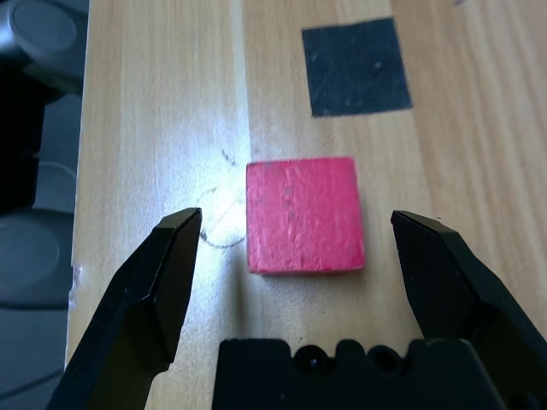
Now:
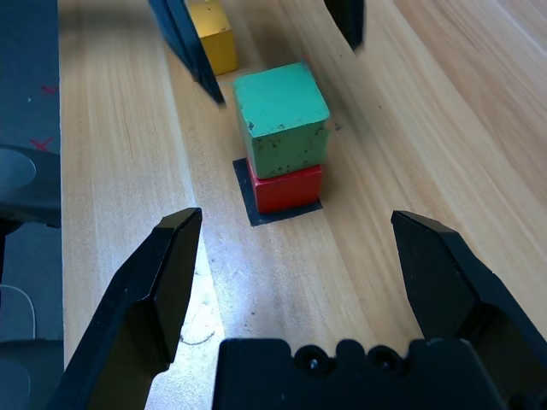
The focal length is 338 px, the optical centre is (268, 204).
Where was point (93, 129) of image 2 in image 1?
out of view
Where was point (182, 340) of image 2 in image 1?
[206, 239]
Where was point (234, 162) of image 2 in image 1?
[303, 33]
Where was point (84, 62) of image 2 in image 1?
out of view
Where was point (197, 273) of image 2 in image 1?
[234, 164]
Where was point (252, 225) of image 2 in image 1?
[314, 115]
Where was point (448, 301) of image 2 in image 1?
on the gripper
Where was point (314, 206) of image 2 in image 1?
[402, 103]
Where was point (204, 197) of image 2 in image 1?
[258, 71]
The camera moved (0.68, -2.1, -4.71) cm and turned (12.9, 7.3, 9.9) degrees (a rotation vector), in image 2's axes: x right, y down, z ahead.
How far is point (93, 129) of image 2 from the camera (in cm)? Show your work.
Same point in image 1: out of view, so can't triangulate
Depth by eye: about 26.2 cm
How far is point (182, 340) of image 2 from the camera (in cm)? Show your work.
Same point in image 1: (206, 239)
Lens distortion: small
Corrected for the turn = (206, 239) rotated by (-12.9, -7.3, -9.9) degrees = (170, 337)
Disparity in x = 170 - 182 = -12 px
Pixels from centre = 170 - 268 = -98 px
Depth = (focal length * move right - pixels from centre * move ahead) / disparity = (338 * 0.68 - (-98) * (-4.71)) / (-12) = (229.84 - 461.58) / (-12) = -231.74 / (-12) = 19.3 cm
